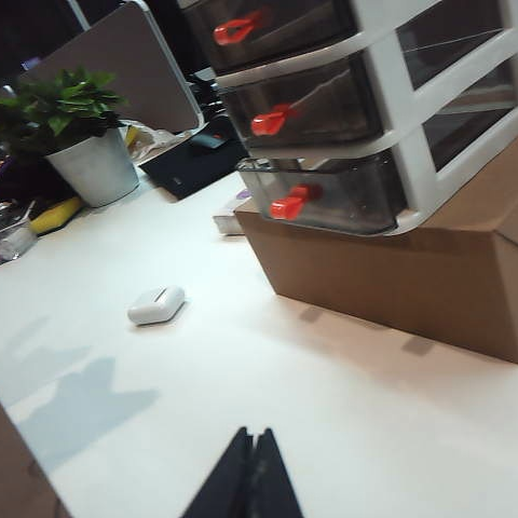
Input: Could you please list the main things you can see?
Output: Drawer unit, cardboard box, small white case, potted plant
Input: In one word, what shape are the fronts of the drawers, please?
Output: Rectangular
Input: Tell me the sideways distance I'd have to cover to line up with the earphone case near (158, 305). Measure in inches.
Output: Roughly 5.6 inches to the left for the earphone case near (158, 305).
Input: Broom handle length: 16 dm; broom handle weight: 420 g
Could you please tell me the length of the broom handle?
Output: 16 dm
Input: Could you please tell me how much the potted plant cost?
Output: I'm sorry, but I can't tell the plant's price from a photo.
